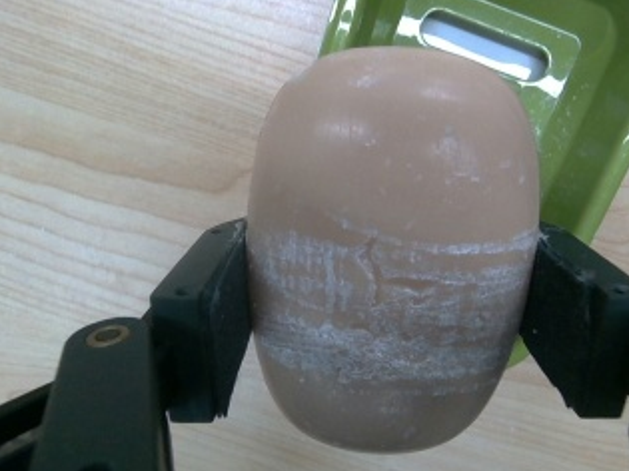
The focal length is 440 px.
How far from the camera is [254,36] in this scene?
149 millimetres

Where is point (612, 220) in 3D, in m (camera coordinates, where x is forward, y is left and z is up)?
(0.153, -0.112, 0.006)

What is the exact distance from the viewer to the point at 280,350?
0.275ft

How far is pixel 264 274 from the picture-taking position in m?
0.082

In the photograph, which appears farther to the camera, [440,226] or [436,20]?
[436,20]

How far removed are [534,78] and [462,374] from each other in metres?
0.106

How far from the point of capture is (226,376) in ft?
0.250

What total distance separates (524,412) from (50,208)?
0.207m

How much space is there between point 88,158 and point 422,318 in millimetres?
145

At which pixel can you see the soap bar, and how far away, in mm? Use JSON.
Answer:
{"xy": [394, 244], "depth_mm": 70}

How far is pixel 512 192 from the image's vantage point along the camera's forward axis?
0.070 meters

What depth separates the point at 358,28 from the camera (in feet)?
0.391

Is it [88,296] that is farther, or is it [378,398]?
[88,296]

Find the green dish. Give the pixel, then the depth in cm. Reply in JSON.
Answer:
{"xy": [624, 86], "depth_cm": 11.7}

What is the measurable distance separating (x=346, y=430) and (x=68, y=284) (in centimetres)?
14.6

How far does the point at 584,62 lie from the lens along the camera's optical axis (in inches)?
5.08

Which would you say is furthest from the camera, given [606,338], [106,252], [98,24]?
[106,252]

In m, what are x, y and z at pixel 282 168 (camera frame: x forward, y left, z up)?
(0.073, 0.005, 0.011)

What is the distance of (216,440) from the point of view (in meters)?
0.197
